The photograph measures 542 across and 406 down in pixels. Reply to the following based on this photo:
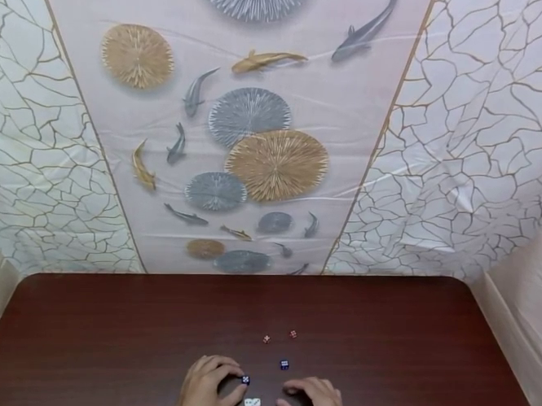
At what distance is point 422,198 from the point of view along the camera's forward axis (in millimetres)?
658

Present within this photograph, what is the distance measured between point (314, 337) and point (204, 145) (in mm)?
480

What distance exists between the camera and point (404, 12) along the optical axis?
0.431 m

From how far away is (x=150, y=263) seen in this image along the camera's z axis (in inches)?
32.70

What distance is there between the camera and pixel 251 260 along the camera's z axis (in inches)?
32.25

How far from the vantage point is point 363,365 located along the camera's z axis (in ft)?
2.387

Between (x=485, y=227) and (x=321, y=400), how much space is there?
1.366 ft

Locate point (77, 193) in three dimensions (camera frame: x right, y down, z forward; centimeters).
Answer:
(-31.8, -1.8, 63.6)

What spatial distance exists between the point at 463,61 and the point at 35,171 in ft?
2.016

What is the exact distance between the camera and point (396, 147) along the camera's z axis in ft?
1.876

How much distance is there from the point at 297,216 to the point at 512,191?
0.324 meters

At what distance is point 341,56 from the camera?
0.461 meters

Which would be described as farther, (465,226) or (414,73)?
(465,226)

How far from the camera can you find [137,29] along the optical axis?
1.398ft

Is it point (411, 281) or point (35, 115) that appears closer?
point (35, 115)

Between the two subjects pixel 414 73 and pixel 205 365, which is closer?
pixel 414 73

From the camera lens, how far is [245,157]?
0.573 meters

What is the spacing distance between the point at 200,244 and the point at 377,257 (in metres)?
0.352

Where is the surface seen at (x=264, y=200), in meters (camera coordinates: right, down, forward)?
(-0.010, -0.005, 0.649)

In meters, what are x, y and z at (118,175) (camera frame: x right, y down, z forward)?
(-0.239, -0.048, 0.609)

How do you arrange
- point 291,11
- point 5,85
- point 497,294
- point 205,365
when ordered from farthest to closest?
1. point 497,294
2. point 205,365
3. point 5,85
4. point 291,11

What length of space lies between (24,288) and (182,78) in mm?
699

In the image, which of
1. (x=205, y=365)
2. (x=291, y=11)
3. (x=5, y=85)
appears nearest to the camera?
(x=291, y=11)
